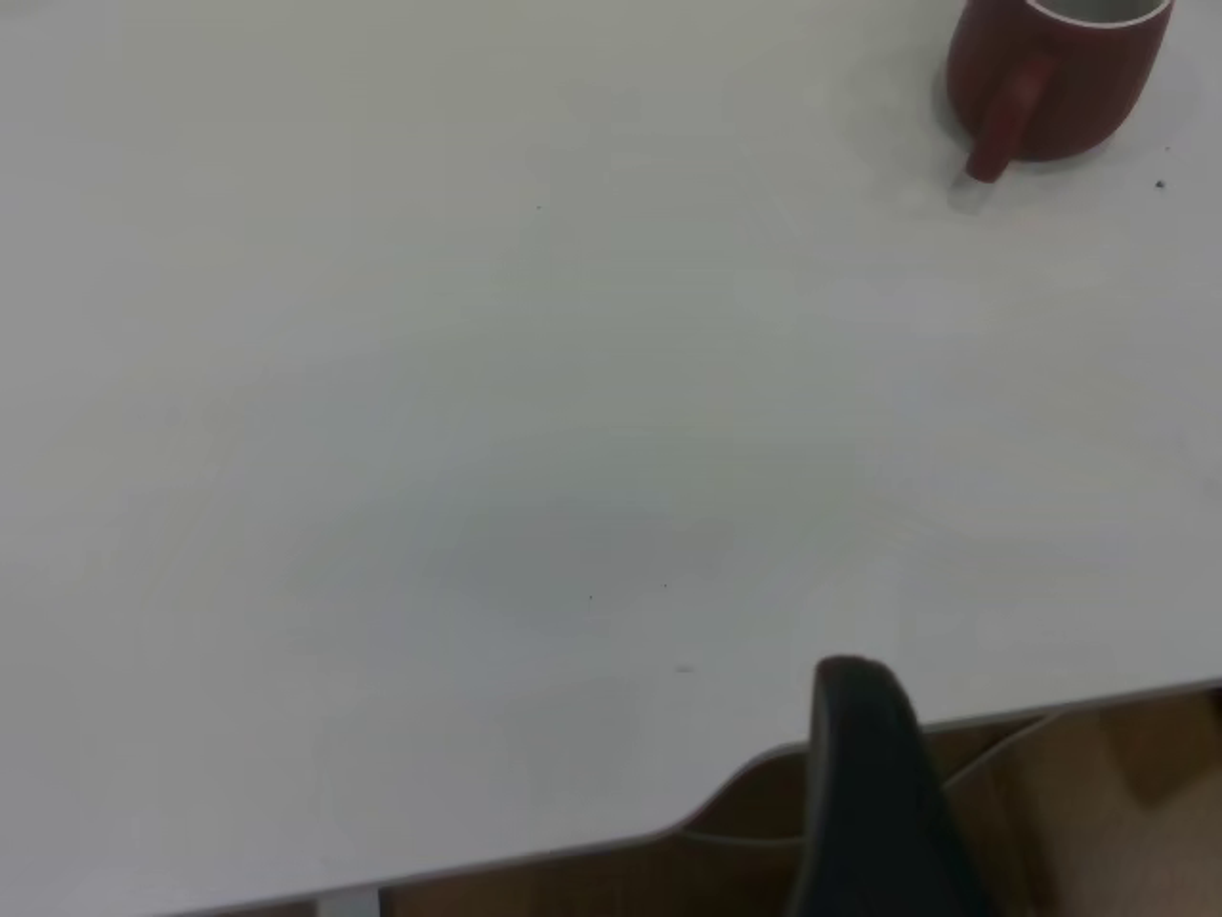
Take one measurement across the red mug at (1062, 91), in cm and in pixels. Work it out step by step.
True size ≈ 8.5 cm
Edge pixels: (948, 91), (1140, 91)
Apparent size = 1140 - 948 = 192 px
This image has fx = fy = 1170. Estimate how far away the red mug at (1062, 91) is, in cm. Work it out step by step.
Depth = focal length · true size / apparent size = 1170 · 8.5 / 192 = 51.8 cm
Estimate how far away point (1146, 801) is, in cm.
126.1
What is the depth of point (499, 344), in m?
0.535
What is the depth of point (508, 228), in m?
0.562
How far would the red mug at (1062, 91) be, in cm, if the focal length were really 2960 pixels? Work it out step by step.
Depth = focal length · true size / apparent size = 2960 · 8.5 / 192 = 131.0 cm
